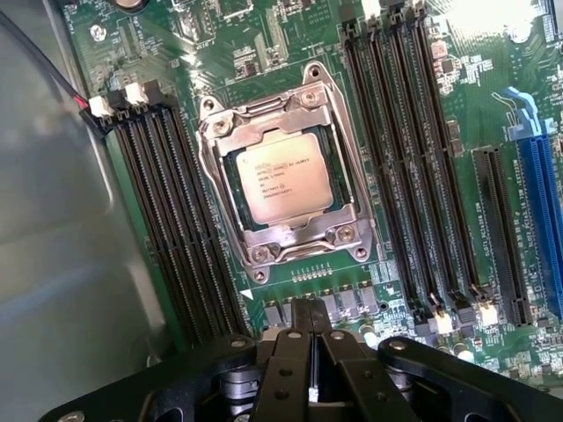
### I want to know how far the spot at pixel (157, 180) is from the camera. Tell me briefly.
18.5 cm or so.

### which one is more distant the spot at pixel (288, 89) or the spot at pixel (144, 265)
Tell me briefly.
The spot at pixel (144, 265), it's more distant.

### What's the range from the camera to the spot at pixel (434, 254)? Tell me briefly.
Estimated at 17.2 cm.

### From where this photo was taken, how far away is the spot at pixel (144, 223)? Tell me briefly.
19.4 cm or so.

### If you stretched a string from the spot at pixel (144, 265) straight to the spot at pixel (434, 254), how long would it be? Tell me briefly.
About 15.8 cm, straight-line.

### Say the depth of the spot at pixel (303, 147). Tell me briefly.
Somewhere near 16.9 cm.

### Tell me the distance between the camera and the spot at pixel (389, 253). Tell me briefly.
That's 18.0 cm.

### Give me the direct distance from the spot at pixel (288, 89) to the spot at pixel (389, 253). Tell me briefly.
~9.8 cm

